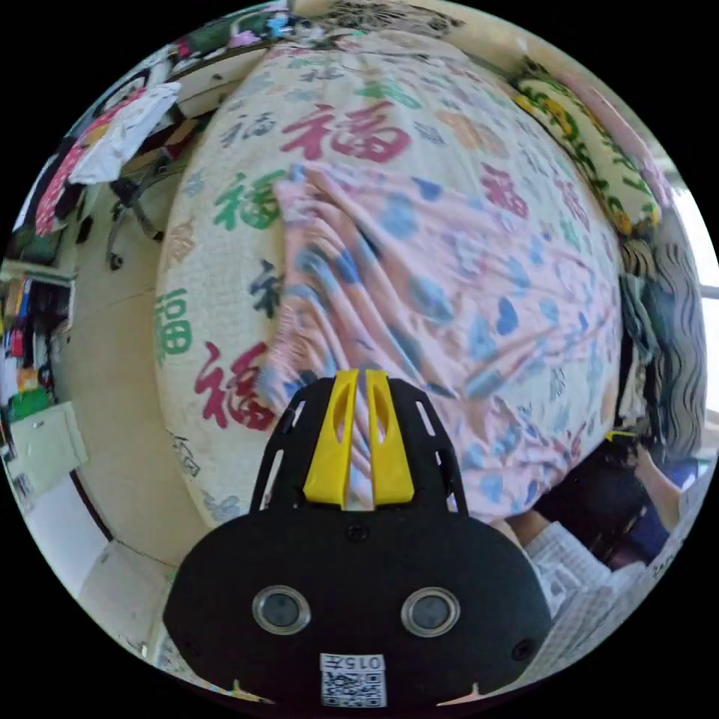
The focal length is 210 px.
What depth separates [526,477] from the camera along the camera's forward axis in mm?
289

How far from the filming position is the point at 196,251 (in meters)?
0.177

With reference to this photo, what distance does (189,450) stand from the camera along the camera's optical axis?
19.4 cm

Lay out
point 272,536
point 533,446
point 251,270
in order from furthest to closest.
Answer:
point 533,446 → point 251,270 → point 272,536

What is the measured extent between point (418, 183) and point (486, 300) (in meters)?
0.178

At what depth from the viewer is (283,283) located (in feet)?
0.655

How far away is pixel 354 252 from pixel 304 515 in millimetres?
224

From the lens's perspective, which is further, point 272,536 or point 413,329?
point 413,329

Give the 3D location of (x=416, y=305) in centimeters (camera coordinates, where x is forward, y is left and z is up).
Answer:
(21.9, -5.9, 6.7)

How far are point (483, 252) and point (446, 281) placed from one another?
0.272 ft

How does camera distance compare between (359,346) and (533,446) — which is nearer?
(359,346)

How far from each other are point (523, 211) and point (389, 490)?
0.446 metres

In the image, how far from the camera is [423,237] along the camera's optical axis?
0.214m

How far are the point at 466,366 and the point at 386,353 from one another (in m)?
0.106

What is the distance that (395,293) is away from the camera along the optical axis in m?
0.212

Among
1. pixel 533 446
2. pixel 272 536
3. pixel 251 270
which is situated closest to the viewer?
pixel 272 536

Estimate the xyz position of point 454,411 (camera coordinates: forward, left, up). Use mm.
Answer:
(246, -117, -55)

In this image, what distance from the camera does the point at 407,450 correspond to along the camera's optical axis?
75mm

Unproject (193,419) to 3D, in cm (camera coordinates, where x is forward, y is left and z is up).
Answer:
(19.2, 19.4, -6.0)

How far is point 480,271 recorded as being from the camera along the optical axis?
23.1 centimetres

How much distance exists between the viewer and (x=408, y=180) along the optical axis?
20.0cm

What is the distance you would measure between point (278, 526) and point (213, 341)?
0.213m

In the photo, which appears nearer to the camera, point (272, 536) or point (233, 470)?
point (272, 536)
